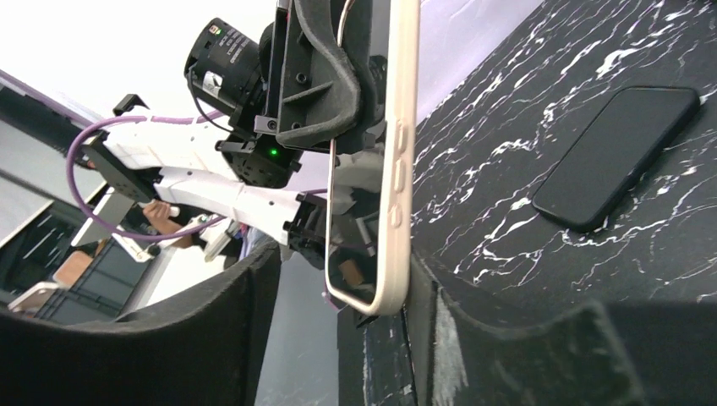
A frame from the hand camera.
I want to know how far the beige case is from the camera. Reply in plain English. Somewhere near 129 mm.
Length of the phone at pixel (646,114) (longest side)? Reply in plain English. 152 mm, roughly.
